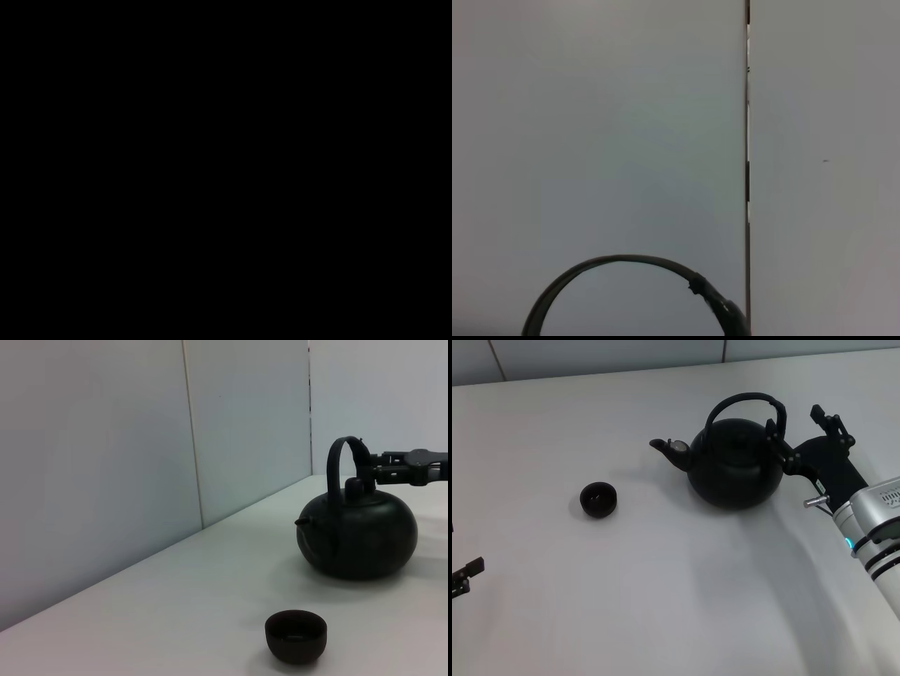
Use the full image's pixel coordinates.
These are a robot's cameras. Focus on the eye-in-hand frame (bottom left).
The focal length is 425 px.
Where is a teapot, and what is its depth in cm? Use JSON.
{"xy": [357, 532], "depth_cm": 45.4}
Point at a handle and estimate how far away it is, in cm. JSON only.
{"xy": [337, 459], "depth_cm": 46.6}
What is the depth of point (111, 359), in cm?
53.5
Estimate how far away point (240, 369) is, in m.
0.742
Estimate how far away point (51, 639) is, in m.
0.432
